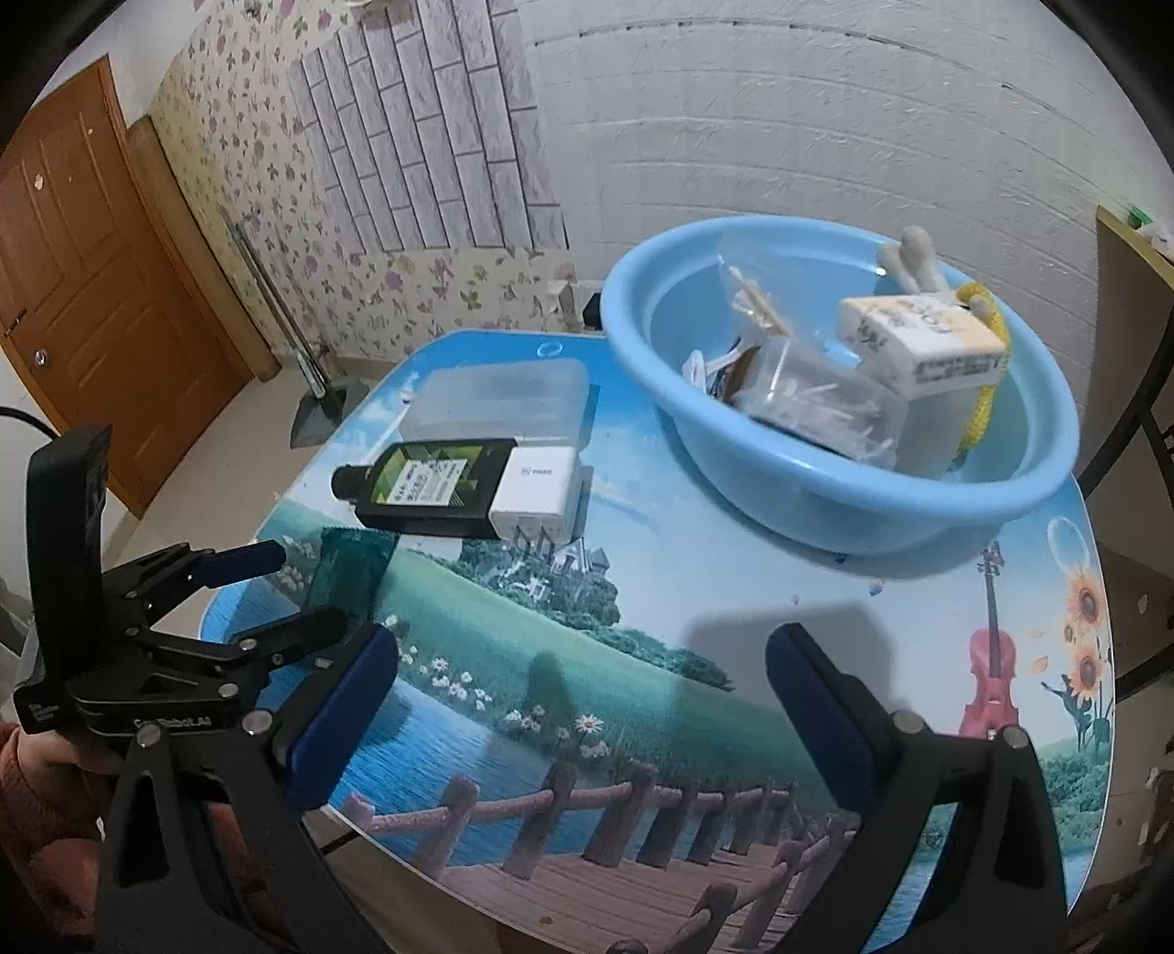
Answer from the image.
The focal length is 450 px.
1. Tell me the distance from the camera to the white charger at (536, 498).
21.5 centimetres
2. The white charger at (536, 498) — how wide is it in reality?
4.1 centimetres
